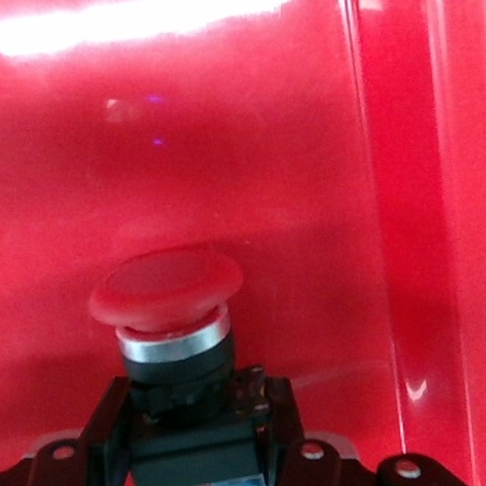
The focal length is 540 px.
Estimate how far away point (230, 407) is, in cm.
13.4
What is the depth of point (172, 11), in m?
0.144
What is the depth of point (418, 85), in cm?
13.6
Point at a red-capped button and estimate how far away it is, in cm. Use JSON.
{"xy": [159, 292], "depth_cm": 13.1}
